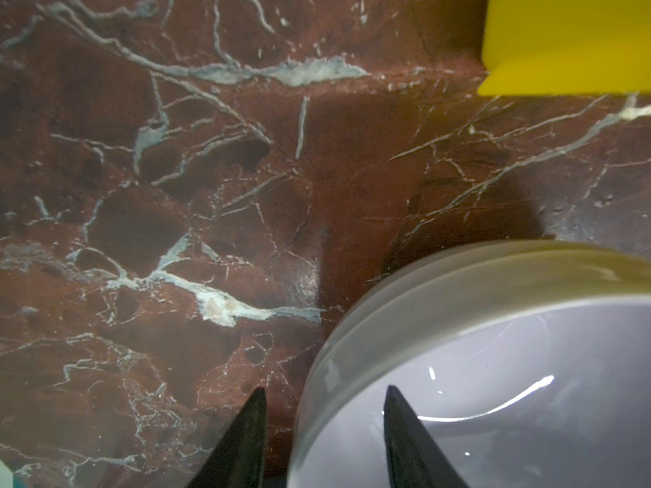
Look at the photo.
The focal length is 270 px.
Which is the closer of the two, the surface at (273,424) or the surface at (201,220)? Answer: the surface at (201,220)
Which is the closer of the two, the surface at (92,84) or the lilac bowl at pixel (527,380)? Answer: the surface at (92,84)
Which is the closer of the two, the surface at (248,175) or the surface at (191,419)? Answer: the surface at (248,175)
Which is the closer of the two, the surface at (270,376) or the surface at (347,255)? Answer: the surface at (347,255)
